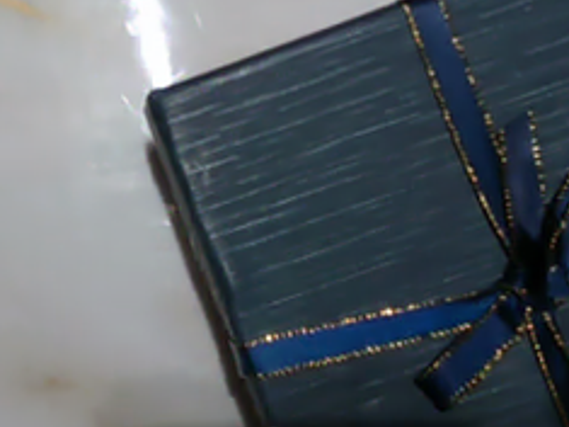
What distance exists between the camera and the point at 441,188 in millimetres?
270

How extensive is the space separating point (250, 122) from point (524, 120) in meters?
0.064

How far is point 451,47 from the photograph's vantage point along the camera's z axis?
0.268 meters

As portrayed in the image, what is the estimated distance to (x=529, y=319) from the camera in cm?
27.2

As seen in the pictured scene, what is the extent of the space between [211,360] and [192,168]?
10.0 centimetres

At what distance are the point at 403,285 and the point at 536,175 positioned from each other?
0.040 metres

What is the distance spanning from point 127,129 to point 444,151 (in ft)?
0.401

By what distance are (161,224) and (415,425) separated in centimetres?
11.7

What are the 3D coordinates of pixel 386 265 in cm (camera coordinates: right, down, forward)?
(2.4, 1.3, 27.3)

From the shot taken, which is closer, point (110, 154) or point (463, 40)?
point (463, 40)

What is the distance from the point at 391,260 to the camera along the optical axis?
0.894ft

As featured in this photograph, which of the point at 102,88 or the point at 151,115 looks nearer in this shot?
the point at 151,115

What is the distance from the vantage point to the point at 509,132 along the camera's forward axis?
0.884 feet

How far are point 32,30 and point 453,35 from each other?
0.147 metres

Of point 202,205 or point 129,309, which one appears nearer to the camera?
point 202,205

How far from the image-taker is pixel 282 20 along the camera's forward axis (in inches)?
14.17

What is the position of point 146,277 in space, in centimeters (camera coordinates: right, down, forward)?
(-4.5, 2.1, 35.4)

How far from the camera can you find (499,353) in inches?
10.73

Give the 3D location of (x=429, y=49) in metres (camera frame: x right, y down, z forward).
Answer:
(0.034, -0.039, 0.268)

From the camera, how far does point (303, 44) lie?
271mm

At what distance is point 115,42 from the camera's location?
35.3 centimetres
